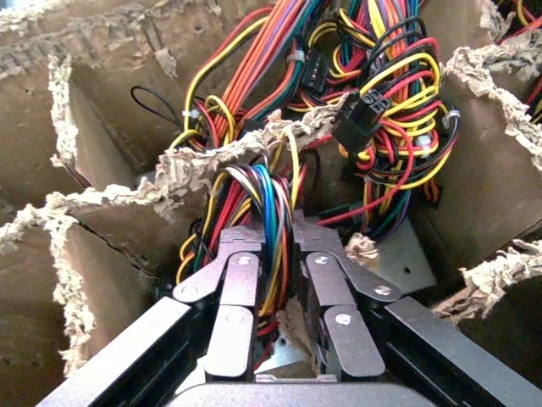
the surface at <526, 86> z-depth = 7 inches
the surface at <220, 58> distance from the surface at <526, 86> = 6 inches
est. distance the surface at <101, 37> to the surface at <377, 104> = 6 inches
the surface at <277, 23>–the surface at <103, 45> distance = 4 inches
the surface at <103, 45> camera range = 8 inches
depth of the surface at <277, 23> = 7 inches
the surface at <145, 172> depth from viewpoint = 11 inches
